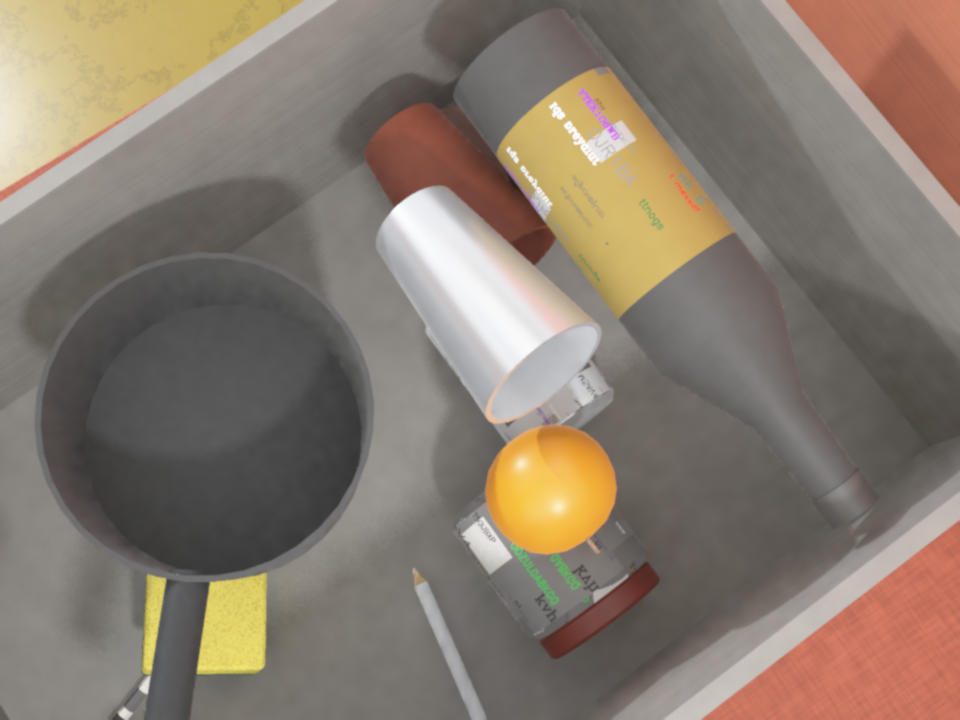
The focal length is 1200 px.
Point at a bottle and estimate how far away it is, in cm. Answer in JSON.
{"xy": [653, 244], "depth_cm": 59.7}
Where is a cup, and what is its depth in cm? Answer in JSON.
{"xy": [485, 304], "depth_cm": 59.2}
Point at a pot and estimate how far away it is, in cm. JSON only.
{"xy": [203, 433], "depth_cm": 69.9}
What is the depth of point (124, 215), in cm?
67.1
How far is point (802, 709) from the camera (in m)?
0.758
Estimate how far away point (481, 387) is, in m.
0.592
